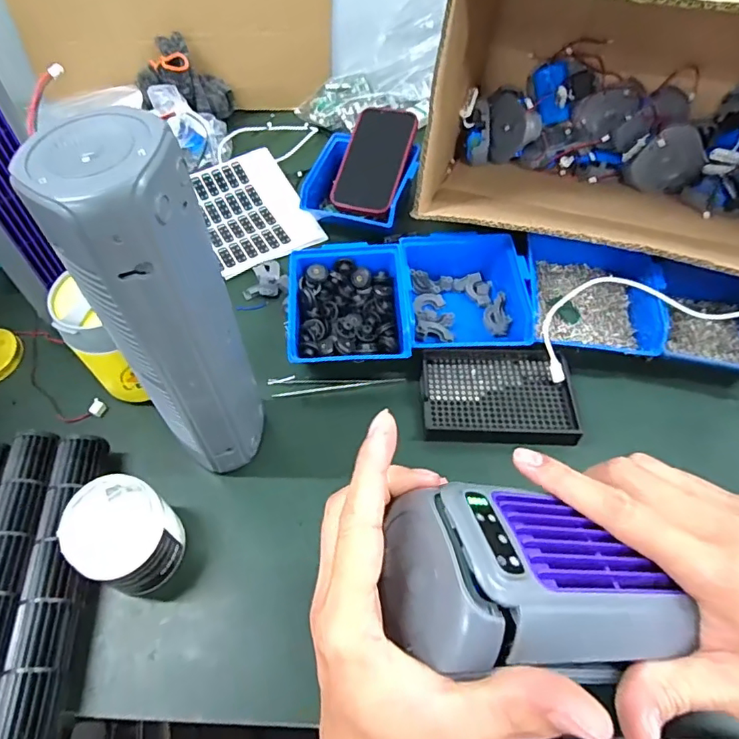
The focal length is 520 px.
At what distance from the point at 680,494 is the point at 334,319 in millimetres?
346

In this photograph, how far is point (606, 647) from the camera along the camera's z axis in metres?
0.263

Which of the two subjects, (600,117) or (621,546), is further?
(600,117)

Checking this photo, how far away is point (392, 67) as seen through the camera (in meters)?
0.775

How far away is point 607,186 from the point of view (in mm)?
656

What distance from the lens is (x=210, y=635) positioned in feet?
1.351

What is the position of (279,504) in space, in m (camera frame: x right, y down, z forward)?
(-0.086, 0.122, 0.475)

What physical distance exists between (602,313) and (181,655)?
0.503 metres

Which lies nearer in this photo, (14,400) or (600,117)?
(14,400)

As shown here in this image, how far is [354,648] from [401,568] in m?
0.047

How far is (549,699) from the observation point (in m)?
0.186

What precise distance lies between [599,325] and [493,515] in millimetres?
372

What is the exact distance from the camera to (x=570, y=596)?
0.237 m

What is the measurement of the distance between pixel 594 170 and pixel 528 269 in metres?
0.231

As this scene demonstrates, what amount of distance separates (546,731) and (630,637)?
3.72 inches

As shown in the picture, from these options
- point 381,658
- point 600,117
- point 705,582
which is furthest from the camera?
point 600,117

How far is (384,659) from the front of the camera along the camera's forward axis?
22.4cm

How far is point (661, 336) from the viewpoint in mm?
498

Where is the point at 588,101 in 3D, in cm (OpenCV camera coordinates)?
(26.6, -33.6, 65.9)

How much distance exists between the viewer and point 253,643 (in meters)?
0.421

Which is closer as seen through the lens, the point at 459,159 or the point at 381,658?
the point at 381,658

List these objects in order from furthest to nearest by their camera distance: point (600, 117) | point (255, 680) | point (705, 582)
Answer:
point (600, 117) → point (255, 680) → point (705, 582)

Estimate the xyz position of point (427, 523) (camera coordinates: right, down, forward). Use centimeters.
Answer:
(2.5, 7.0, 24.9)
